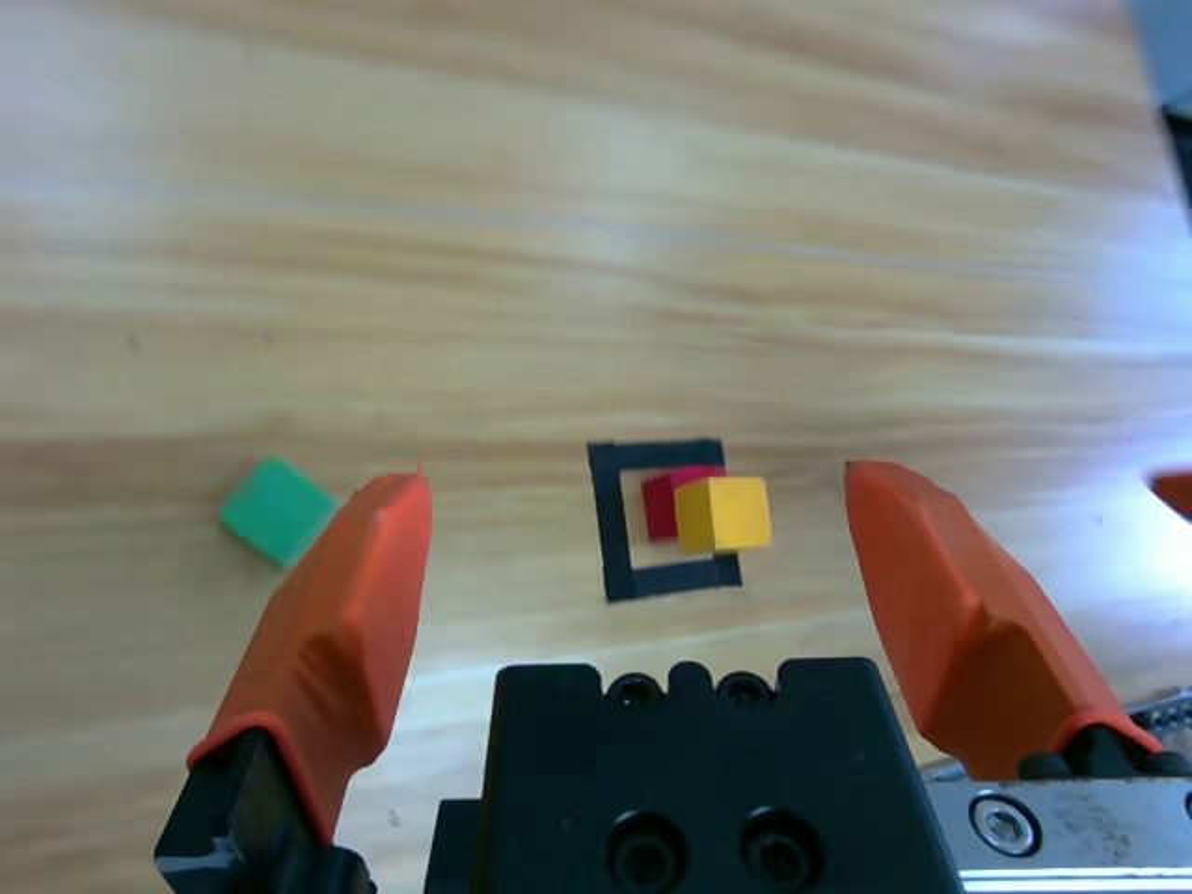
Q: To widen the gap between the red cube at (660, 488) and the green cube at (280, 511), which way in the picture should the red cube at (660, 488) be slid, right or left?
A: Right
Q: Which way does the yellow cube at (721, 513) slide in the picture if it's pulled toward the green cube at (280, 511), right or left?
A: Left
